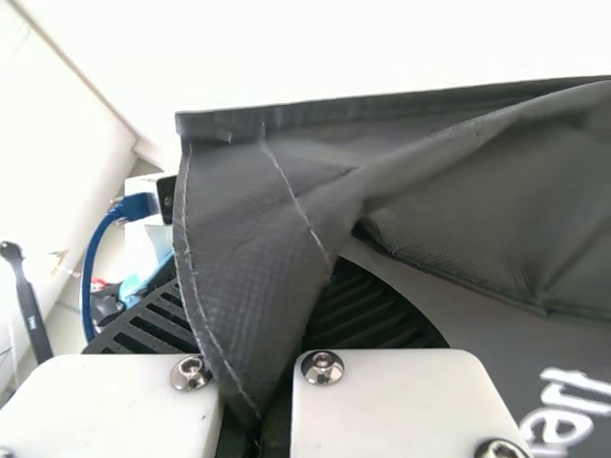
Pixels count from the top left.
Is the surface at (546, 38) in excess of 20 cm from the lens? yes
